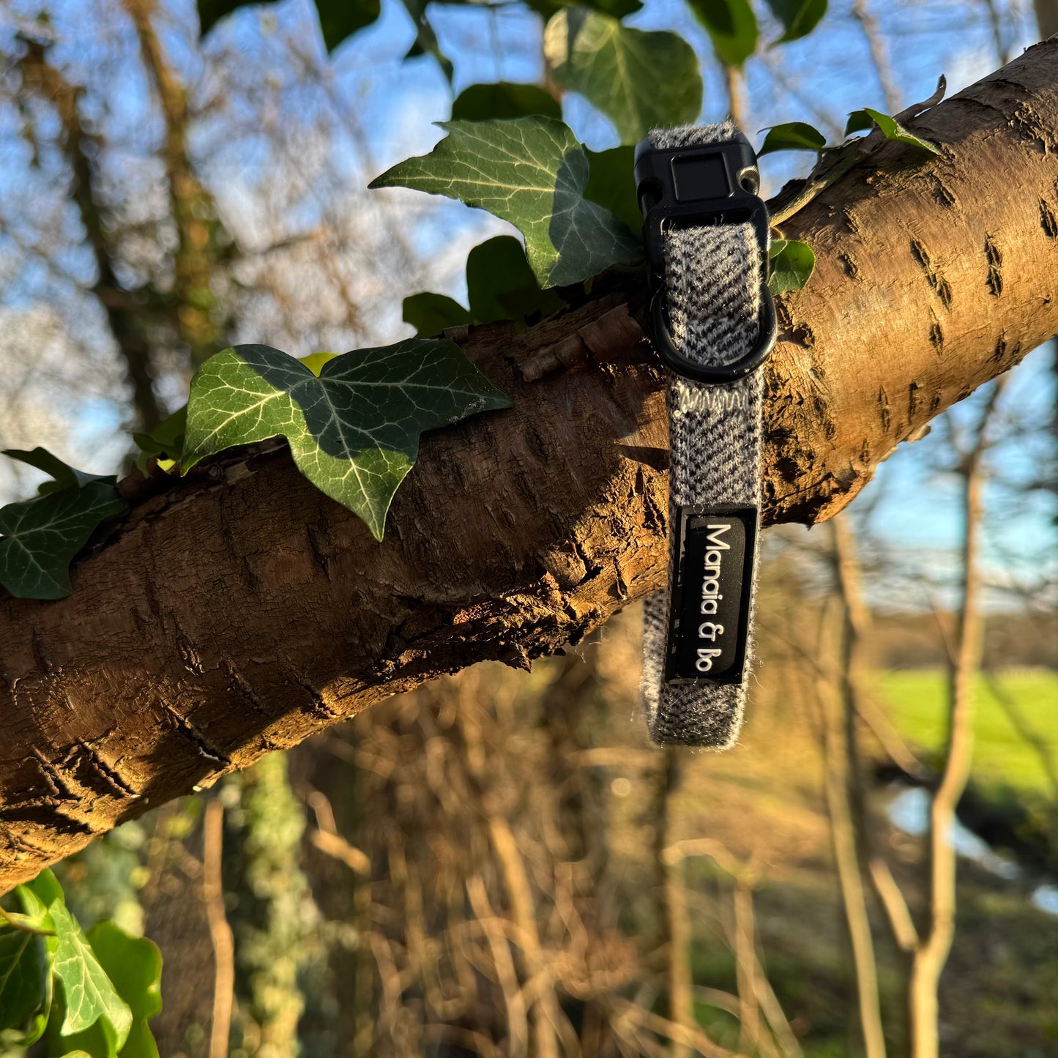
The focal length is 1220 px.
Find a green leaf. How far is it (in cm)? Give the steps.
Pixel: (339, 411)
Edge pixels: (190, 415), (507, 405)
Size in pixels = √((507 - 190)² + (415 - 405)²) = 317 px
Actual size ≈ 5.9 cm
Depth = focal length × actual size / size in pixels = 1220 × 5.9 / 317 = 22.7 cm
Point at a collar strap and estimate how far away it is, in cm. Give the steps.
Pixel: (708, 422)
Edge pixels: (703, 744), (708, 126)
Size in pixels = √((708 - 703)² + (744 - 126)²) = 618 px
Actual size ≈ 11.1 cm
Depth = focal length × actual size / size in pixels = 1220 × 11.1 / 618 = 21.9 cm
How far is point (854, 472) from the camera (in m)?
0.247
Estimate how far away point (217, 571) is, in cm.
22.9
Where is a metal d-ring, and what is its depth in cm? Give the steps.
Pixel: (715, 368)
Edge pixels: (655, 347), (775, 343)
Size in pixels = √((775 - 655)² + (347 - 343)²) = 120 px
Actual size ≈ 2.1 cm
Depth = focal length × actual size / size in pixels = 1220 × 2.1 / 120 = 21.4 cm
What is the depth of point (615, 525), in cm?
22.7
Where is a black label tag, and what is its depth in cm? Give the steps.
Pixel: (712, 594)
Edge pixels: (701, 679), (720, 508)
Size in pixels = √((720 - 701)² + (679 - 508)²) = 172 px
Actual size ≈ 3.2 cm
Depth = focal length × actual size / size in pixels = 1220 × 3.2 / 172 = 22.7 cm
